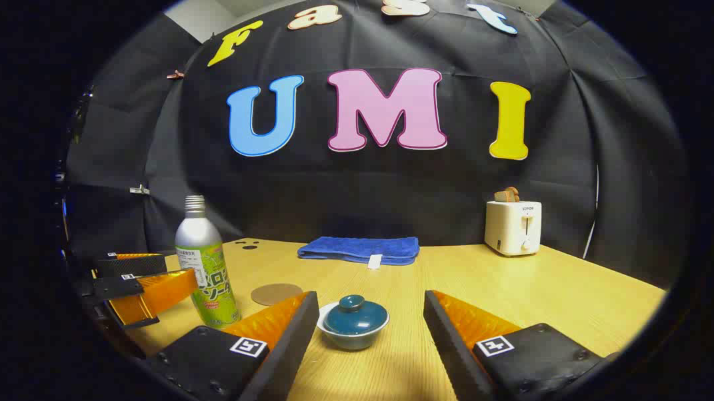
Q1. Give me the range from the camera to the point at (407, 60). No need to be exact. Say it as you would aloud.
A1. Fifty-six centimetres

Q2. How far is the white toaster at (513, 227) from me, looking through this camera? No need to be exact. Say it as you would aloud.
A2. Forty-five centimetres

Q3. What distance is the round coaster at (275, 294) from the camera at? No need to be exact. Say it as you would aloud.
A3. Thirty-four centimetres

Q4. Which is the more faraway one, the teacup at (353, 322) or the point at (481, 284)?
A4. The point at (481, 284)

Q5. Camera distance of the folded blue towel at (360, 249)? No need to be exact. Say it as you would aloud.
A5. Sixty-two centimetres

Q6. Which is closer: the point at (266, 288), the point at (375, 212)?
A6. The point at (266, 288)

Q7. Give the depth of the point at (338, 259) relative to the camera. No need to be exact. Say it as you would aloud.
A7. Fifty-nine centimetres

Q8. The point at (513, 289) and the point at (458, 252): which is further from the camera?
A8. The point at (458, 252)

